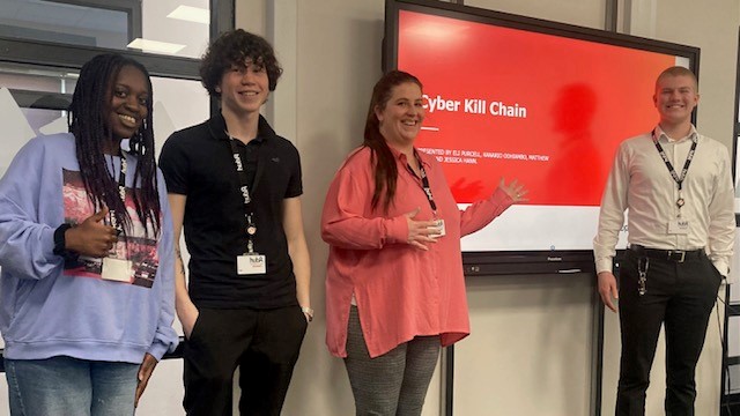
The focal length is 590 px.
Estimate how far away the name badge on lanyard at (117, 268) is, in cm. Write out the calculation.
Endpoints: (101, 268), (133, 272)
True size ~ 7.3 cm
Apparent size = sqrt((133 - 101)**2 + (272 - 268)**2) = 32 px
Depth = focal length * true size / apparent size = 590 * 7.3 / 32 = 134.6 cm
